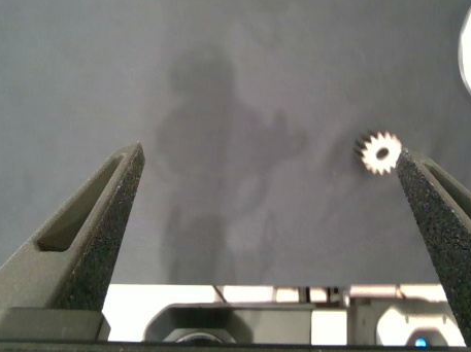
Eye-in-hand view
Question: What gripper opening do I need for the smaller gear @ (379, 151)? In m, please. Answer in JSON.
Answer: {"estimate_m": 0.043}

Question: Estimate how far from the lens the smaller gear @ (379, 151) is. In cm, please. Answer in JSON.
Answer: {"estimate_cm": 35.0}

